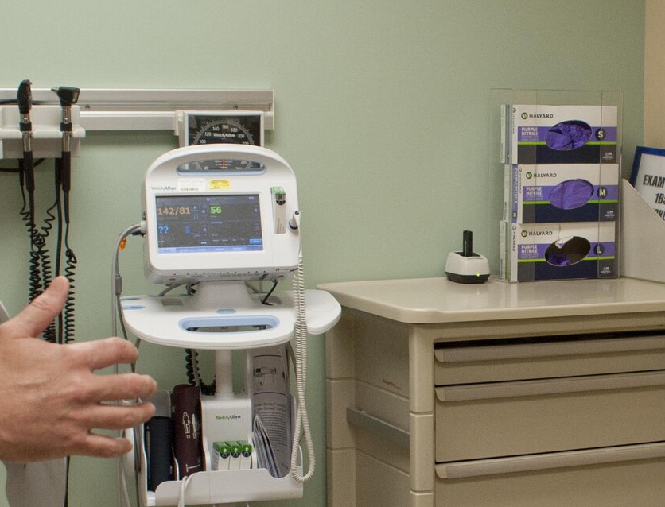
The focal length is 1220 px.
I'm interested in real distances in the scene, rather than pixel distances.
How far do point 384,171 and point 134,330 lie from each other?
34.5 inches

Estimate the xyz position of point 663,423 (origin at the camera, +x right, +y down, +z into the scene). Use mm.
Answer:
(728, 376, 2659)

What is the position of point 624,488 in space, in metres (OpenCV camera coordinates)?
(0.64, 0.51, 2.64)

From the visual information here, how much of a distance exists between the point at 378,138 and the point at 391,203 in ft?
0.52

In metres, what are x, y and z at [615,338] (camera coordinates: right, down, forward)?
(0.61, 0.18, 2.63)

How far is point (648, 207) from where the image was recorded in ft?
9.69

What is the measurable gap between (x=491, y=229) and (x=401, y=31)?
54 centimetres

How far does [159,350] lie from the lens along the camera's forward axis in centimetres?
277

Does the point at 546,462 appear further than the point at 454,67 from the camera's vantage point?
No

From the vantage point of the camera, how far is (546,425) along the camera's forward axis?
2551 millimetres

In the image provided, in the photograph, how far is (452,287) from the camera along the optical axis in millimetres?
2791

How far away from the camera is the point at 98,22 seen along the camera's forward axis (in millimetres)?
2669

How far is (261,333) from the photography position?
2.26 meters

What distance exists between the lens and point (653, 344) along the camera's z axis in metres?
2.63

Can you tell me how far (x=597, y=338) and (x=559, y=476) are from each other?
309 mm

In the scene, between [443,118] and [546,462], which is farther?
[443,118]

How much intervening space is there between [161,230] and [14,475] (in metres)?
1.15

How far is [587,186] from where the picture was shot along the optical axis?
2.96 m

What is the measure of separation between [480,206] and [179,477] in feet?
3.50

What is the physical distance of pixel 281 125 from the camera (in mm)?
2829
